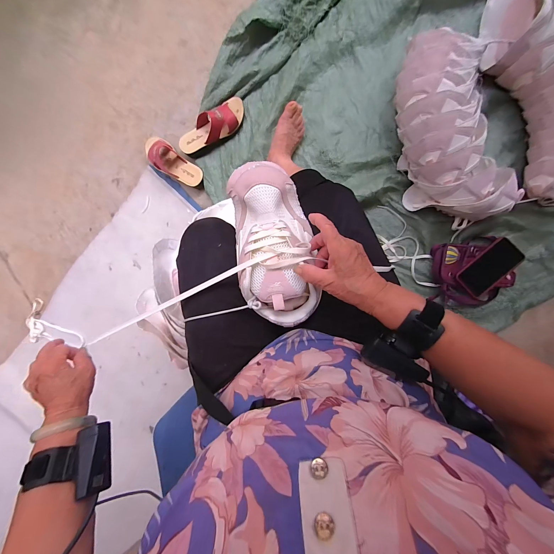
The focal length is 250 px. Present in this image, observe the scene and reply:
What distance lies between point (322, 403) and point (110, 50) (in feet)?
4.058

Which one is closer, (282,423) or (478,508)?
(478,508)

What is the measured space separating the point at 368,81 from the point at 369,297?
0.711 m

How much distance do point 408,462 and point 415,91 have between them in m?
0.713

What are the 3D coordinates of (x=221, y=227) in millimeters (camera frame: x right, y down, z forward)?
(-91, -81, 409)

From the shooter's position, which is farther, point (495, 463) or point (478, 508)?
point (495, 463)

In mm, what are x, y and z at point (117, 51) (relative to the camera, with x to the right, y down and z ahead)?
(-537, -756, 834)

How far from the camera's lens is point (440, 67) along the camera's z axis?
0.557 metres

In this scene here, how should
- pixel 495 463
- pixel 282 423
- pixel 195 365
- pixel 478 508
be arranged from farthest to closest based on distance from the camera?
1. pixel 195 365
2. pixel 282 423
3. pixel 495 463
4. pixel 478 508

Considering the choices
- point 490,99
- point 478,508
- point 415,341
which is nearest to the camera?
point 478,508

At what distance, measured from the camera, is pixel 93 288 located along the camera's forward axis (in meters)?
0.855

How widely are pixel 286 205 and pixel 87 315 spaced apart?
0.846 meters

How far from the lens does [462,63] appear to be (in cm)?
54.6

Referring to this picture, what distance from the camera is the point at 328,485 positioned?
172mm

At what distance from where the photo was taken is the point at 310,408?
24.3 cm

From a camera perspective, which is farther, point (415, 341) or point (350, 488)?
point (415, 341)

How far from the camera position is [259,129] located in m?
0.732

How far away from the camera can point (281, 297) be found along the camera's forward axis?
1.158 ft

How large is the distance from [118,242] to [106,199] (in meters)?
0.152

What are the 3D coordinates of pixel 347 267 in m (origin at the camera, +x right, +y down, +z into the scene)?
(0.083, -0.011, 0.293)

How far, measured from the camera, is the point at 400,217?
706 millimetres

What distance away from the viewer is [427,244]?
696mm

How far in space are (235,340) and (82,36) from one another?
122.7 cm
